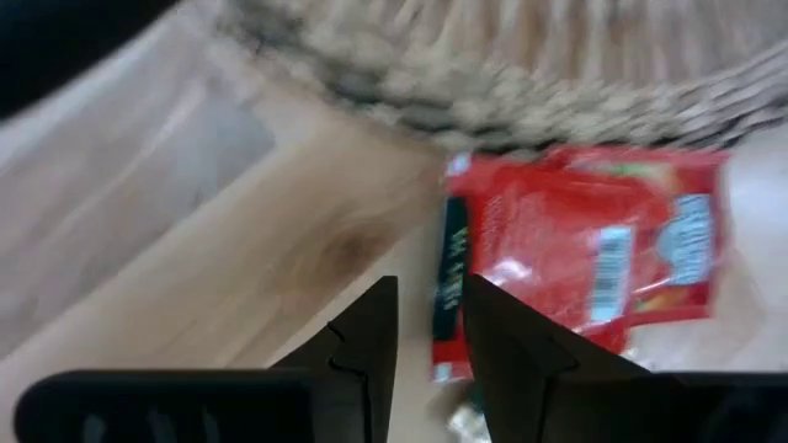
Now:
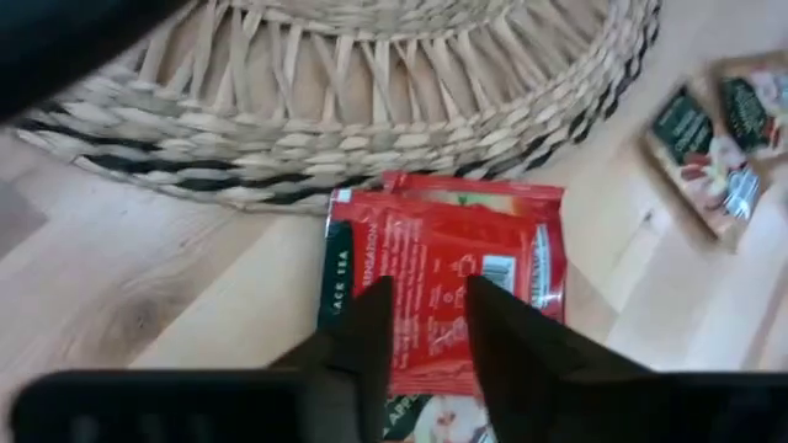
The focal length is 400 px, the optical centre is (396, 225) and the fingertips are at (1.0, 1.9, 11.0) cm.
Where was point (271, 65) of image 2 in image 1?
[490, 8]
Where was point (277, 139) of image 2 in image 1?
[493, 87]
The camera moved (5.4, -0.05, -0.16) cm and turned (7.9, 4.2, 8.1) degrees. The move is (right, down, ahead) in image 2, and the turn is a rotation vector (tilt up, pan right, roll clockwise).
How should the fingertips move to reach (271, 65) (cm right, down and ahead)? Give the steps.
Match in image 1: (490, 8)
Lens distortion: small
With the camera's turn undone = (490, 8) rotated by (-7.9, -4.2, -8.1) degrees = (429, 69)
Shift in x = 429 - 271 = 158 px
Pixels from centre = 429 - 396 = 33 px
Depth = (focal length * move right - pixels from centre * move ahead) / shift = (400 * 5.4 - 33 * (-0.16)) / 158 = (2160 - (-5.28)) / 158 = 2165.28 / 158 = 13.7 cm
Right of the camera = (x - centre x) * depth / focal length = (271 - 396) * 13.7 / 400 = -4.3 cm
Down from the camera = (y - centre y) * depth / focal length = (65 - 225) * 13.7 / 400 = -5.5 cm
From the fingertips = (right, down, depth) - fingertips = (-4.3, -5.5, 13.7) - (1.0, 1.9, 11.0) = (-5.3, -7.4, 2.7) cm
If I closed now, would that point be between the fingertips? no
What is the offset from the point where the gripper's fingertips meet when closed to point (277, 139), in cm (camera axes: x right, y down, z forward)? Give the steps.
Match in image 1: (493, 87)
Lens distortion: small
With the camera's turn undone = (493, 87) rotated by (-7.9, -4.2, -8.1) degrees = (444, 138)
Shift in x = 444 - 277 = 167 px
Pixels from centre = 444 - 396 = 48 px
Depth = (focal length * move right - pixels from centre * move ahead) / shift = (400 * 5.4 - 48 * (-0.16)) / 167 = (2160 - (-7.68)) / 167 = 2167.68 / 167 = 13.0 cm
Right of the camera = (x - centre x) * depth / focal length = (277 - 396) * 13.0 / 400 = -3.9 cm
Down from the camera = (y - centre y) * depth / focal length = (139 - 225) * 13.0 / 400 = -2.8 cm
From the fingertips = (right, down, depth) - fingertips = (-3.9, -2.8, 13.0) - (1.0, 1.9, 11.0) = (-4.9, -4.7, 2.0) cm
If I closed now, would that point be between the fingertips? no
